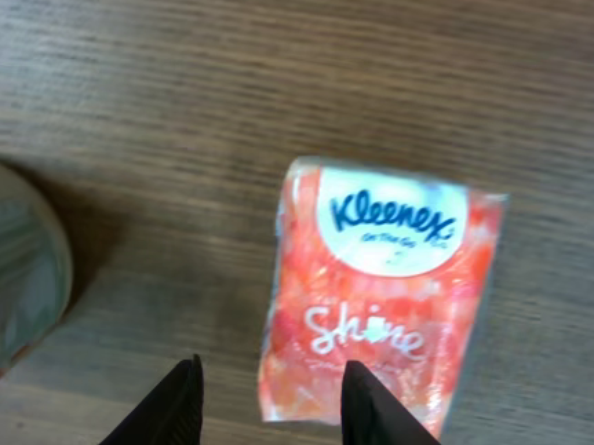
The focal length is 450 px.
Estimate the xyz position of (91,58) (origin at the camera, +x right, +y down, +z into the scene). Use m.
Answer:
(-0.060, -0.048, 0.126)

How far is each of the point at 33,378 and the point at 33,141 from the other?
0.081m

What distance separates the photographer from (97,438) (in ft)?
0.505

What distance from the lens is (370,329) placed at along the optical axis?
113 millimetres

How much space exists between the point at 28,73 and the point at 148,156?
1.67 inches

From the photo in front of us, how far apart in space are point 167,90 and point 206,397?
10.1 cm

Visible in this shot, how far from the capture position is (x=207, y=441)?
0.508 feet

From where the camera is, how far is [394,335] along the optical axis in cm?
11.4

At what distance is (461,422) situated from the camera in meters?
0.154

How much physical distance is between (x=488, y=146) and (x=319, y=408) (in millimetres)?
89

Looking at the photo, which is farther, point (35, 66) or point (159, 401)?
point (35, 66)

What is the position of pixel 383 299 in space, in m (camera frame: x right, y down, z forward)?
(0.021, 0.019, 0.111)

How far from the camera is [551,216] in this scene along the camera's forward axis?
13.9 cm

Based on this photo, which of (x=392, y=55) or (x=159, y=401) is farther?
(x=392, y=55)

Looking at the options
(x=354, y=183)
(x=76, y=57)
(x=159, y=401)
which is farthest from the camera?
(x=76, y=57)

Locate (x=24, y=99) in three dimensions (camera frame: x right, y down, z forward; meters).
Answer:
(-0.081, -0.037, 0.128)

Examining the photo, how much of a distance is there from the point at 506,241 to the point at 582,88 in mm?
48

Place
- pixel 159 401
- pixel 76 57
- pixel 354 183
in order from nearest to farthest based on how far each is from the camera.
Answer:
pixel 159 401 → pixel 354 183 → pixel 76 57

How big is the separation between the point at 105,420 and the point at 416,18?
0.163 meters

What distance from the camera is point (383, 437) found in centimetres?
6.4

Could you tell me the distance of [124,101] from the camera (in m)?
0.128

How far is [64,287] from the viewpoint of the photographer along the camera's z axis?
0.129 m

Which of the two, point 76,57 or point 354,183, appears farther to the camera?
point 76,57
